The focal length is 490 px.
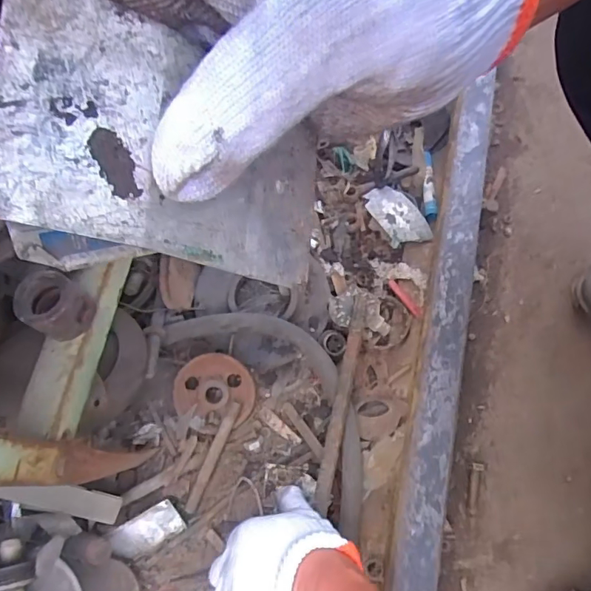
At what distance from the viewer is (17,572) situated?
371mm

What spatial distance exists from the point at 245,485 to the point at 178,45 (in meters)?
0.410

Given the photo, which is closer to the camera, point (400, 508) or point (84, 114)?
point (84, 114)

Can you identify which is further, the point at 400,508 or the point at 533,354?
the point at 533,354

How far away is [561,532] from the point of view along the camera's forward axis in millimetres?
467

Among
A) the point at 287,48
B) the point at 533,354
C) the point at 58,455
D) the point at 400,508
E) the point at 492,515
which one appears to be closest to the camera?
the point at 287,48

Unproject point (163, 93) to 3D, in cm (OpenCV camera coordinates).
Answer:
(-3.8, -5.8, 14.8)

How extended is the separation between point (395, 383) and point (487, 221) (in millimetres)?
244

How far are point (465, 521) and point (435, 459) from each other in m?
0.119

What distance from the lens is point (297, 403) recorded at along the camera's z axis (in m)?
0.509

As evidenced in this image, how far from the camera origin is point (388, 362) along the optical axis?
0.509 meters

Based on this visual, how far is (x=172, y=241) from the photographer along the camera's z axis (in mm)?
150

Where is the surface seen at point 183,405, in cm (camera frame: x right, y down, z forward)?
(-11.2, 11.1, 48.7)

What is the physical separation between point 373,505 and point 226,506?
14.2cm

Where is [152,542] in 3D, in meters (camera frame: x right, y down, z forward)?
(-0.134, 0.231, 0.445)

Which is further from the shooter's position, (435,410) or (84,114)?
(435,410)

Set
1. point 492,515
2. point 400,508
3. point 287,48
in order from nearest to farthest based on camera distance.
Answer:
point 287,48 < point 400,508 < point 492,515

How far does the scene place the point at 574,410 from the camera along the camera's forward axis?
51.6 centimetres

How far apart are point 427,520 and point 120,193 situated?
14.16 inches

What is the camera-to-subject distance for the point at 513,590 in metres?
0.446

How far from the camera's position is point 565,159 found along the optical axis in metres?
0.649

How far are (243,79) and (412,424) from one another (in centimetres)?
34.9

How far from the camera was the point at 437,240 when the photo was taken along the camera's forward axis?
0.494 metres
